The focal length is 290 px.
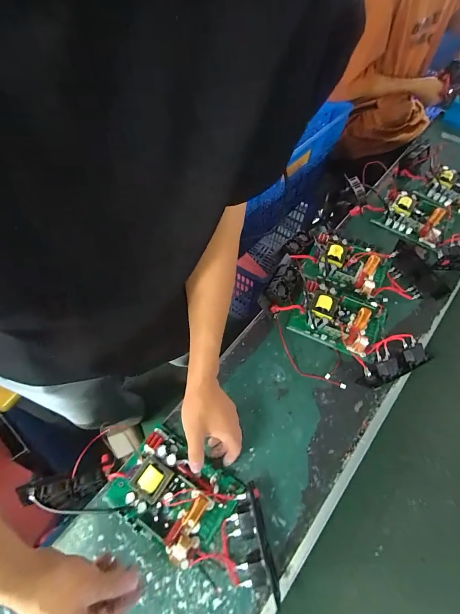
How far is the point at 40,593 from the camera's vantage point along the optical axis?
11.67 inches

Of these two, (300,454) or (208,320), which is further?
(300,454)

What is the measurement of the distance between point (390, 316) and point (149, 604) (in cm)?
60.8

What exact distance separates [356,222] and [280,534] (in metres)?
0.650

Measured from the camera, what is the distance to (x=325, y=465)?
0.466 metres

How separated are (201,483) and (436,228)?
72.8 cm

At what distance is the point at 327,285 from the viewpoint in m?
0.604

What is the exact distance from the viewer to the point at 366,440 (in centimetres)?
48.3

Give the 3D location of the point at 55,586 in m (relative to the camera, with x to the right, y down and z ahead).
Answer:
(-0.183, 0.294, 0.308)

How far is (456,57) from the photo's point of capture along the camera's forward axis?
90.8 centimetres

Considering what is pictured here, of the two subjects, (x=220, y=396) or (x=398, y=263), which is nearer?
(x=220, y=396)

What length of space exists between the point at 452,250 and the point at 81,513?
85.2cm

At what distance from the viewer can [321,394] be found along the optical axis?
520 millimetres

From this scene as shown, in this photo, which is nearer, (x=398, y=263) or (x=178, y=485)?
(x=178, y=485)

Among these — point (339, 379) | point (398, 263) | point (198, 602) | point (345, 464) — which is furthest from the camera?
point (398, 263)

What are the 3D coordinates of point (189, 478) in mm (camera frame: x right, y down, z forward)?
(-61, 261, 442)

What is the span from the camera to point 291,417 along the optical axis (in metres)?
0.502

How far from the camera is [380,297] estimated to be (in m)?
0.610

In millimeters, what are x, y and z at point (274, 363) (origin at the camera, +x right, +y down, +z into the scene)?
(85, 108, 548)

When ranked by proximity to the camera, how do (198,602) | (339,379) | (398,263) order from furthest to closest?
(398,263), (339,379), (198,602)

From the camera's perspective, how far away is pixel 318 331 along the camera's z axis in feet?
1.870

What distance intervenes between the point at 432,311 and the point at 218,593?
0.617m

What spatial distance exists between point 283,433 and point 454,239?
0.566 meters
